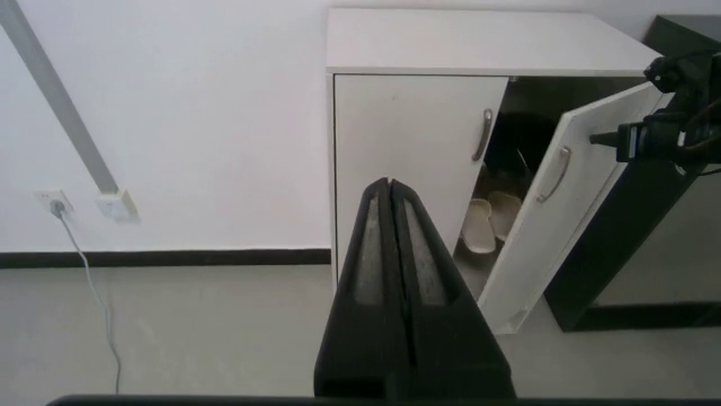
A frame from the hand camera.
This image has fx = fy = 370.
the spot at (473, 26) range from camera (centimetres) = 66.5
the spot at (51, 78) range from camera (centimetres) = 79.4
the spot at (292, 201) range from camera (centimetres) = 109.4
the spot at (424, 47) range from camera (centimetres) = 57.4
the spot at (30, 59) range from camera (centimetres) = 75.9
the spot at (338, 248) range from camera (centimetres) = 75.1
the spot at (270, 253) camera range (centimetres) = 123.9
